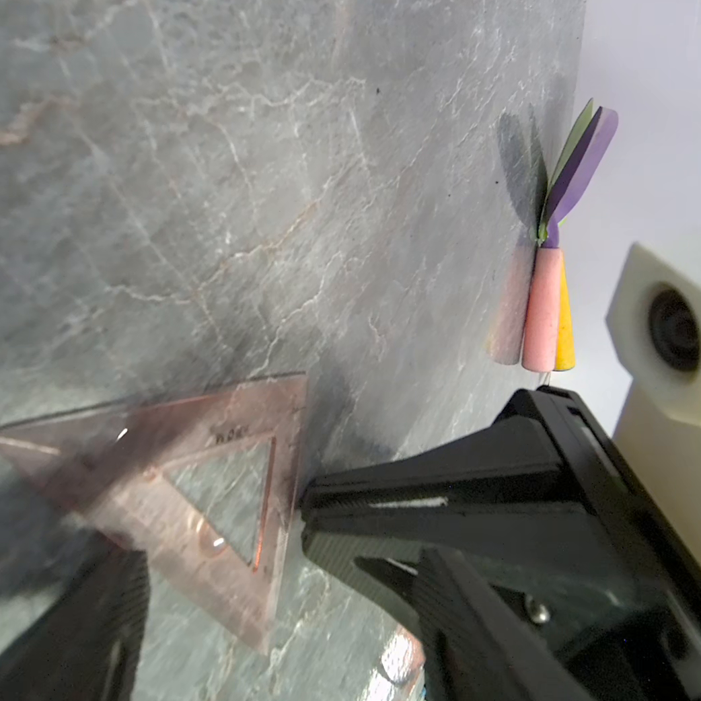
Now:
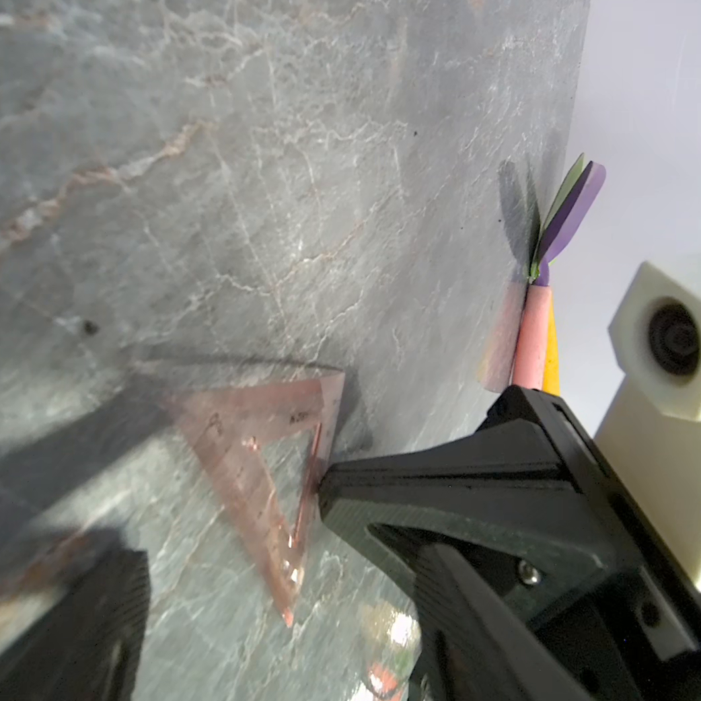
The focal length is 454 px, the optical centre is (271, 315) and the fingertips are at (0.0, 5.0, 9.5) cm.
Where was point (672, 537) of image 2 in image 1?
out of view
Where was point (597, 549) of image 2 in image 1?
[611, 584]
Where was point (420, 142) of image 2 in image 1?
[385, 101]
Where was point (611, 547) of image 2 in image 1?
[628, 581]
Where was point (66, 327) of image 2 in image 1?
out of view
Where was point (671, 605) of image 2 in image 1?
out of view
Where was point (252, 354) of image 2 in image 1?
[173, 373]
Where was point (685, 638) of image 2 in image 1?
out of view
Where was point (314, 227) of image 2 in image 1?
[246, 215]
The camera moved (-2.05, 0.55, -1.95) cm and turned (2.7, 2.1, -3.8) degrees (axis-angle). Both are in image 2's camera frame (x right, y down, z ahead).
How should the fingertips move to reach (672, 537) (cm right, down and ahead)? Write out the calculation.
Same point in image 1: out of view, so can't triangulate
Depth by eye ≈ 12.2 cm
Right of the camera ≈ 10.8 cm
Down from the camera ≈ 5.6 cm
From the fingertips = (right, down, depth) - fingertips = (10.8, 5.6, 12.2) - (0.0, 5.0, 9.5) = (10.8, 0.6, 2.7) cm
Between the fingers? no
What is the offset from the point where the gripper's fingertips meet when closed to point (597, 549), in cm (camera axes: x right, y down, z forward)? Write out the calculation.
Same point in image 1: (611, 584)
Lens distortion: small
With the camera's turn undone = (611, 584) rotated by (-2.7, -2.1, 3.8) degrees = (576, 628)
Disparity in y = 628 - 549 = 79 px
Pixels from centre = 628 - 315 = 313 px
Depth = (focal length × move down - pixels from centre × move ahead) / disparity = (454 × 0.55 - 313 × (-1.95)) / 79 = (249.7 - (-610.35)) / 79 = 860.05 / 79 = 10.9 cm
Right of the camera ≈ 7.9 cm
Down from the camera ≈ 5.3 cm
From the fingertips = (right, down, depth) - fingertips = (7.9, 5.3, 10.9) - (0.0, 5.0, 9.5) = (7.9, 0.3, 1.4) cm
Between the fingers? no
